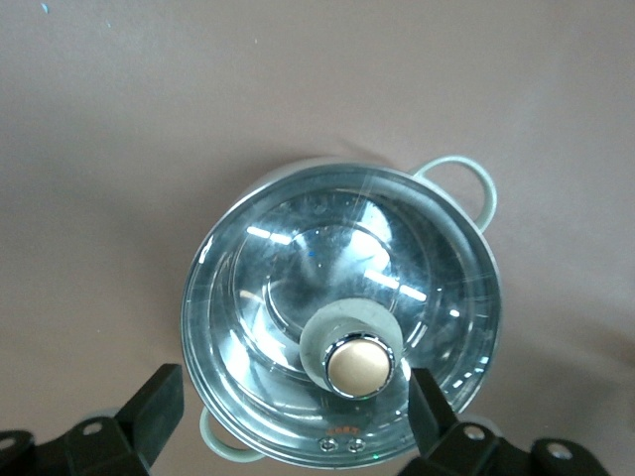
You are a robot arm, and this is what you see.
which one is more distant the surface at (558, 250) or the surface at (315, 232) The surface at (558, 250)
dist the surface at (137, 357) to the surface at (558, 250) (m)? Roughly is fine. Around 0.48m
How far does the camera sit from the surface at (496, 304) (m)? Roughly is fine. Around 0.28m
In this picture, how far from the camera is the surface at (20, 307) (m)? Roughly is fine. Around 0.39m
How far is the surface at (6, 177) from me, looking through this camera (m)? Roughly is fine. Around 0.37m
